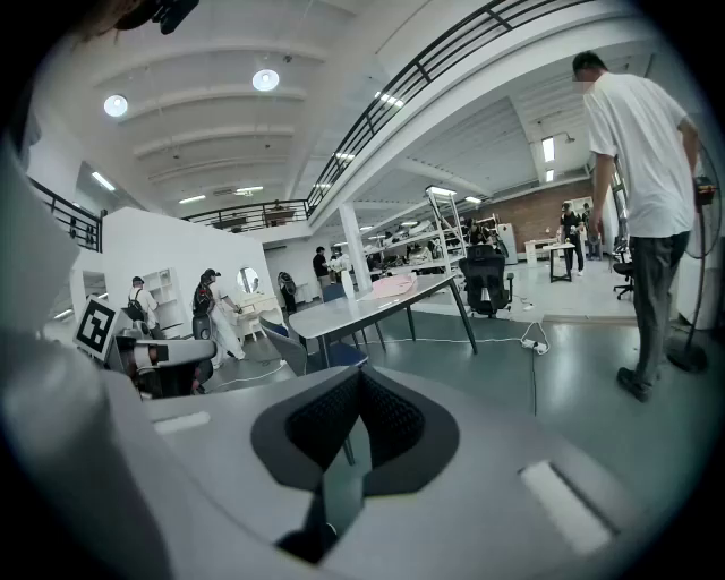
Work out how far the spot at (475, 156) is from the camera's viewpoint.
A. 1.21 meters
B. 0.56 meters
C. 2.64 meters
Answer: C
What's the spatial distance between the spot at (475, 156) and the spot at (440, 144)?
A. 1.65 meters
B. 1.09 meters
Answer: B
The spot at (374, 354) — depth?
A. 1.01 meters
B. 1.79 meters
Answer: B
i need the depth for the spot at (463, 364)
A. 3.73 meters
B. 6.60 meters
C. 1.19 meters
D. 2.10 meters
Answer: C
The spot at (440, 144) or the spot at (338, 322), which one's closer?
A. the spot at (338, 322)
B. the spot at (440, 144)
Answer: A
